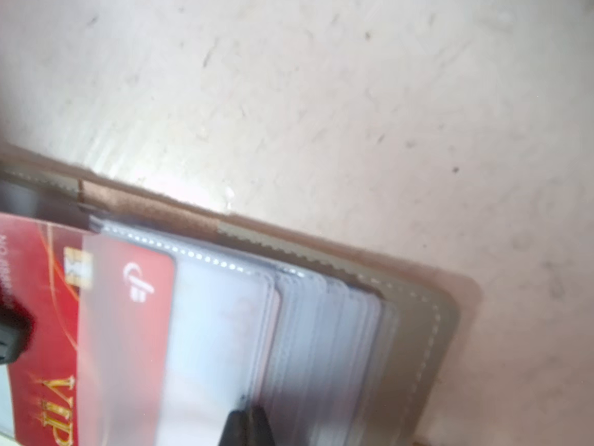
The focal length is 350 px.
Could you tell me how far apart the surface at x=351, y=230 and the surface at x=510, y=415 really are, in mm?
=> About 54 mm, straight-line.
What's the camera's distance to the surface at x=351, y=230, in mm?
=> About 83 mm from the camera.
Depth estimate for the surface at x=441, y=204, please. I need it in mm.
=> Close to 79 mm.
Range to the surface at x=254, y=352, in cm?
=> Its depth is about 8.7 cm.
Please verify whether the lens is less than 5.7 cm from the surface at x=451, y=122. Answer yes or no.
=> no
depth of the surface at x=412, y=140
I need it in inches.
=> About 3.0 in from the camera.
